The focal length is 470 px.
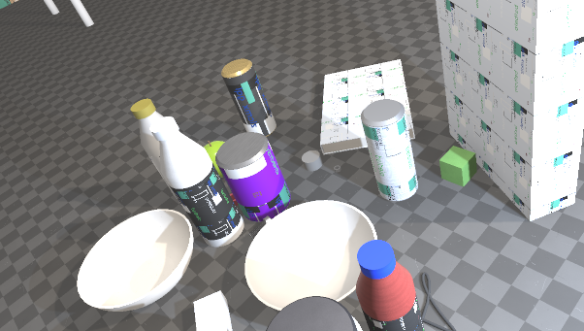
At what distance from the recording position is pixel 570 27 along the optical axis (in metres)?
0.383

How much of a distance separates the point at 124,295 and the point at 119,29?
1.125 metres

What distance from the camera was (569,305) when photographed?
17.52 inches

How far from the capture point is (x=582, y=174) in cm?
55.4

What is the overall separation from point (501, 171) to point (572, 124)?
116 millimetres

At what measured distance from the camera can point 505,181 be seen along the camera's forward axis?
21.68 inches

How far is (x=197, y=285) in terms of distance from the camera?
0.610 meters

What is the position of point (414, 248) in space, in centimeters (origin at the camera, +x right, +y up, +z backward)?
(14.6, -9.9, -54.9)

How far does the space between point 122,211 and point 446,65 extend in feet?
1.810

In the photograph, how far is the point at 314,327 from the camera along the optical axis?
0.351m

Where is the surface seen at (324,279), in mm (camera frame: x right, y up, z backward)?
(39, -134, -552)

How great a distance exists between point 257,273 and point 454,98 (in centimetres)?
34.2

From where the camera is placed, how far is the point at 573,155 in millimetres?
478

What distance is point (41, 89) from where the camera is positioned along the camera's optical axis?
1.307 meters

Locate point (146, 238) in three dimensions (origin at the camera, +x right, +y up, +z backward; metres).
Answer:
(-0.207, -0.104, -0.681)

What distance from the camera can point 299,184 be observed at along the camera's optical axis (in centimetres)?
69.7

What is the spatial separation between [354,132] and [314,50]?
1.171ft
